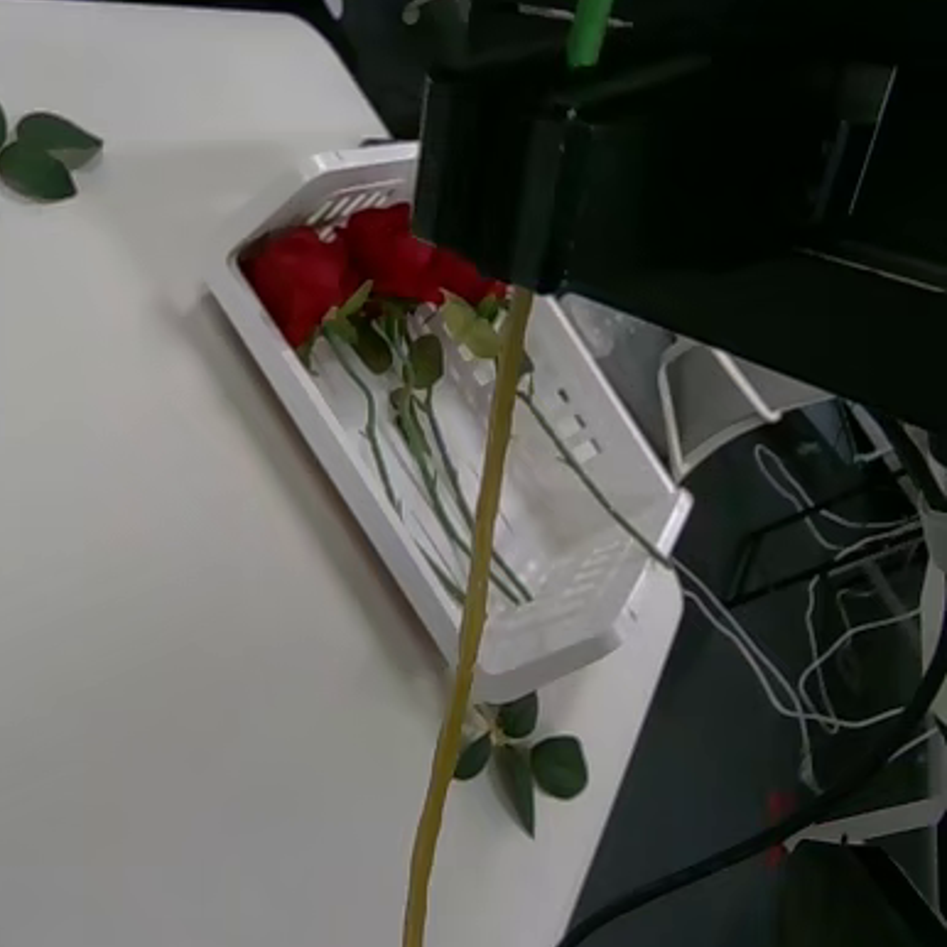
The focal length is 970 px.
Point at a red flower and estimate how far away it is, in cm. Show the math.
Location: (298, 283)
Edges: (265, 242), (331, 308)
Apparent size = √((331 − 265)² + (308 − 242)²) = 93 px
Physical size ≈ 6.4 cm
Depth = focal length × physical size ÷ apparent size = 970 × 6.4 ÷ 93 = 66.8 cm
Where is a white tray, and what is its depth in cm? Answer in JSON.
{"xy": [585, 582], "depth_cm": 70.4}
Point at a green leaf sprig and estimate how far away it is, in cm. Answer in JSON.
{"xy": [40, 158], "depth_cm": 60.0}
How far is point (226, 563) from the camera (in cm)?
55.8
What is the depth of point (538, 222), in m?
0.117
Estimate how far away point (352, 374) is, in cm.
72.2
